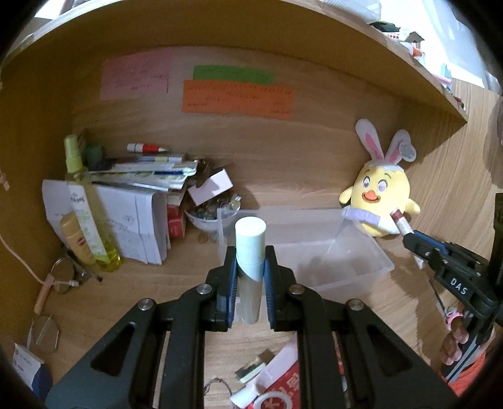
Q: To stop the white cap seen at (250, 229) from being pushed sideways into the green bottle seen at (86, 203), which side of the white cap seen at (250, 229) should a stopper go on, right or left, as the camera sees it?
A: Left.
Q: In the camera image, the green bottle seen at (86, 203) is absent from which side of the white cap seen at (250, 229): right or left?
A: Right.
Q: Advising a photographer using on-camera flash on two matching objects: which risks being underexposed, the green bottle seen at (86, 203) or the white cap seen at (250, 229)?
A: The green bottle.
